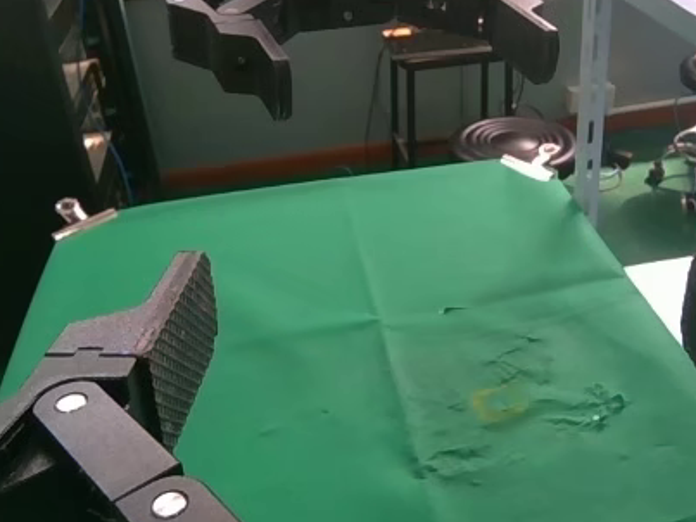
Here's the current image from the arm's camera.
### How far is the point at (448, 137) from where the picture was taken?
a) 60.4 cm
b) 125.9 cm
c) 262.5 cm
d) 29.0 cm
c

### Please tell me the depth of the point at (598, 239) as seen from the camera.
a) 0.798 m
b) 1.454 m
a

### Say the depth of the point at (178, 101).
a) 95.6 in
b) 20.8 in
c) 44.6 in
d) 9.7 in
a

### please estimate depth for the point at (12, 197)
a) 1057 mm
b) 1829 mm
b

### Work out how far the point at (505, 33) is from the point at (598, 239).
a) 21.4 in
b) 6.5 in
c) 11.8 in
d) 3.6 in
a

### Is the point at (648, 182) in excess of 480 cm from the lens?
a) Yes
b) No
b

